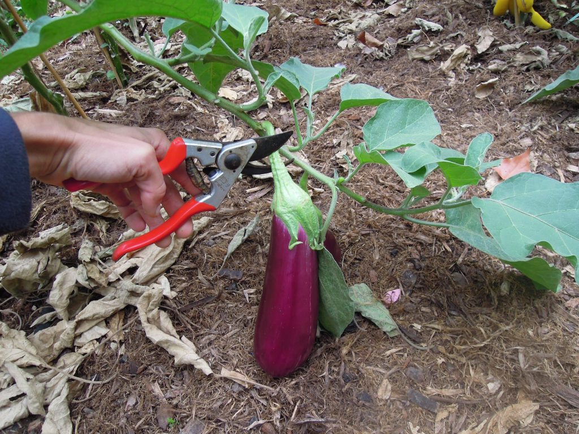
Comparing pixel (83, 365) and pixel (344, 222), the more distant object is pixel (344, 222).
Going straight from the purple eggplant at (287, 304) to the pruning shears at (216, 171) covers 0.15 metres.
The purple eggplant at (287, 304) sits 0.57 metres from the camera.
